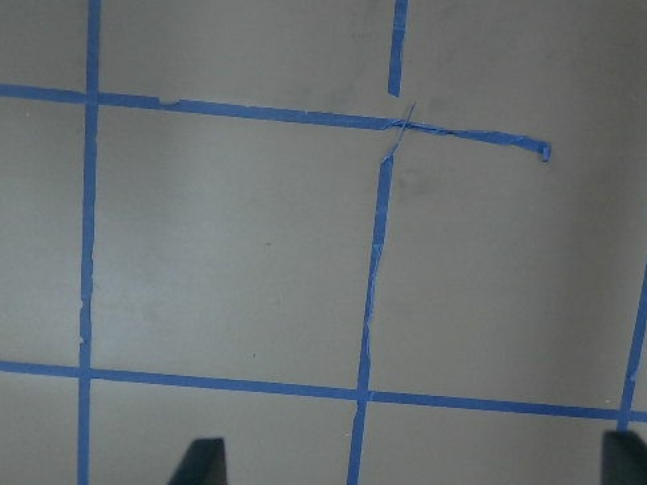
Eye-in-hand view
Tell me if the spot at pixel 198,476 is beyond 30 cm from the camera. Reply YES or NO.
NO
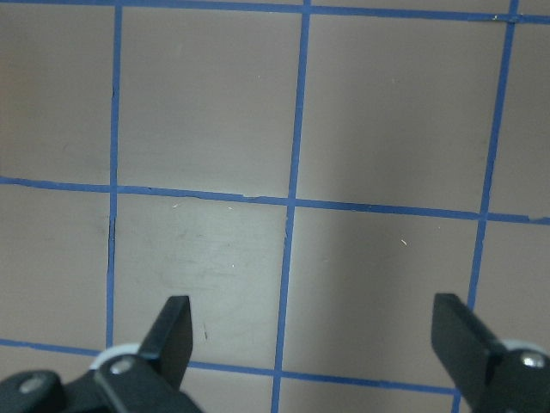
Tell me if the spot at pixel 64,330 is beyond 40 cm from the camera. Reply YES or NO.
YES
